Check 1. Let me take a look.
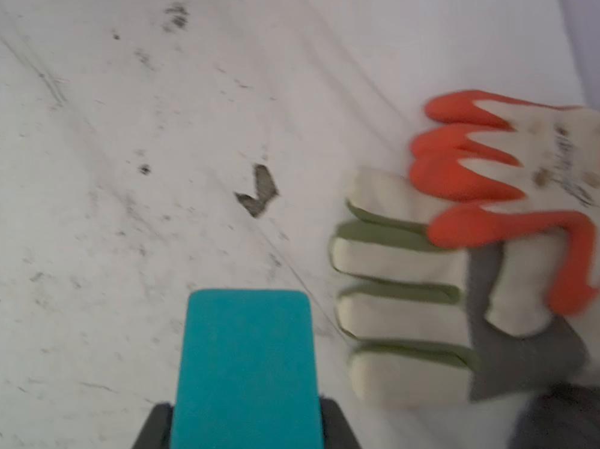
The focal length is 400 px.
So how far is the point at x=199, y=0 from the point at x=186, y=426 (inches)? roughly 10 inches
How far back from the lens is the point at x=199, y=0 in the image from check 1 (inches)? roughly 10 inches
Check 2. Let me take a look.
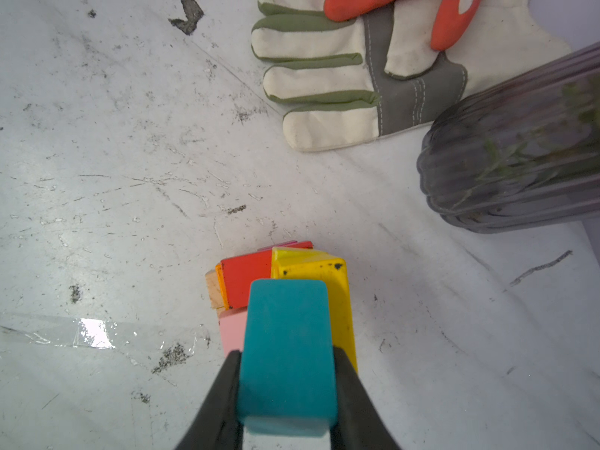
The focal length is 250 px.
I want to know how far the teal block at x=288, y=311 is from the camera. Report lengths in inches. roughly 4 inches
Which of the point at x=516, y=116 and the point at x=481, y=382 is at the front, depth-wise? the point at x=516, y=116
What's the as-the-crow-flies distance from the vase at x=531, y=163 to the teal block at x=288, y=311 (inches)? roughly 6 inches
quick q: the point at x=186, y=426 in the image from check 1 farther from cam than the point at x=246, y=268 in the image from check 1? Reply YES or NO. NO
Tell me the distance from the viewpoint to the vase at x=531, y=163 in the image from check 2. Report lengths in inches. roughly 6 inches
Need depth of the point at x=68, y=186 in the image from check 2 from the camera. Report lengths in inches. roughly 7 inches
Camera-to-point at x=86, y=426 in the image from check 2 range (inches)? roughly 7 inches
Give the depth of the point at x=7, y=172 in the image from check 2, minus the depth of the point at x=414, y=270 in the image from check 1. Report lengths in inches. -4 inches
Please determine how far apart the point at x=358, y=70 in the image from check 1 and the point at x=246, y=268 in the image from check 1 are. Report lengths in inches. roughly 6 inches
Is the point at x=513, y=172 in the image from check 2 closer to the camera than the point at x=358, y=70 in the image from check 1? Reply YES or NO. YES
